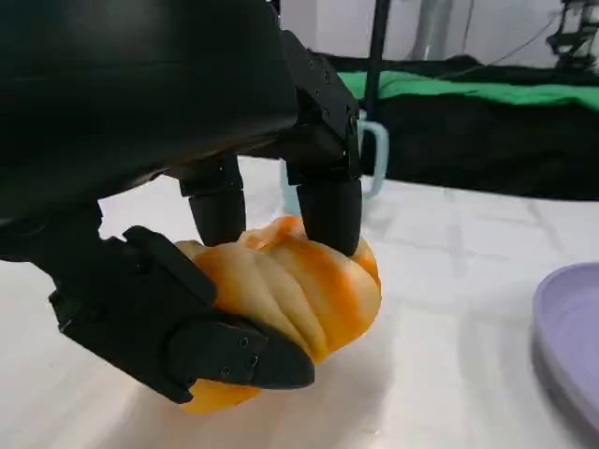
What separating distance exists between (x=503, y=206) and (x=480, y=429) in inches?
12.35

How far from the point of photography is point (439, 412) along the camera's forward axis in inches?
6.12

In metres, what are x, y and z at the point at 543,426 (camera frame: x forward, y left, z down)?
(0.152, -0.099, 0.084)

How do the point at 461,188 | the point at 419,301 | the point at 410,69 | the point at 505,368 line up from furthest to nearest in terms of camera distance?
the point at 410,69 → the point at 461,188 → the point at 419,301 → the point at 505,368

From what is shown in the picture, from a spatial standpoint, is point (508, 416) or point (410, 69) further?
point (410, 69)

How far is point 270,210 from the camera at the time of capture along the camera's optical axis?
0.35 m

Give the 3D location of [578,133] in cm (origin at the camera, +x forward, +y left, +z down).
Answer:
(59.3, -44.6, -15.2)

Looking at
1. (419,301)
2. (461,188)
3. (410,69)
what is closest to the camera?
(419,301)

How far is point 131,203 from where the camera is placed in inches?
14.03

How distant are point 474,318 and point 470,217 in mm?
174

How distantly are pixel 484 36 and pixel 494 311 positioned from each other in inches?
63.28

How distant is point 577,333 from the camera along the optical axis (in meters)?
0.20

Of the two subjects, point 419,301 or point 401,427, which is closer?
point 401,427

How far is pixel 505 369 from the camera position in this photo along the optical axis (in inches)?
7.14

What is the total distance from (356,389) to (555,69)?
1117 millimetres

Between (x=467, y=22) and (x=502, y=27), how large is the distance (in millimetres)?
133

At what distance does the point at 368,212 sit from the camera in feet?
1.19

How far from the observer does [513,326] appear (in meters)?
0.21

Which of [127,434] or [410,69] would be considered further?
[410,69]

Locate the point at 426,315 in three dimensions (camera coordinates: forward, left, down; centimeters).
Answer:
(21.8, -7.2, 5.3)

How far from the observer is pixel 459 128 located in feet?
2.13

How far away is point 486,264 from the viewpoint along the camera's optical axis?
27.8cm

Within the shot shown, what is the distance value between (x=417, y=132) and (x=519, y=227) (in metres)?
0.37
